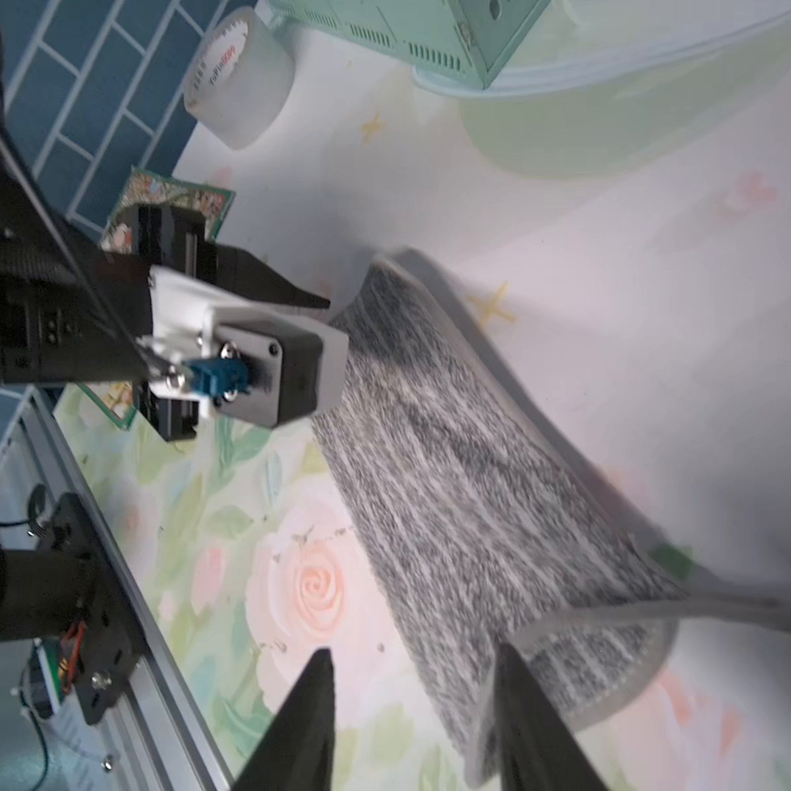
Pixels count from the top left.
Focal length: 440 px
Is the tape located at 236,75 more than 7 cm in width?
yep
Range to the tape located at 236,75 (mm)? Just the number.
369
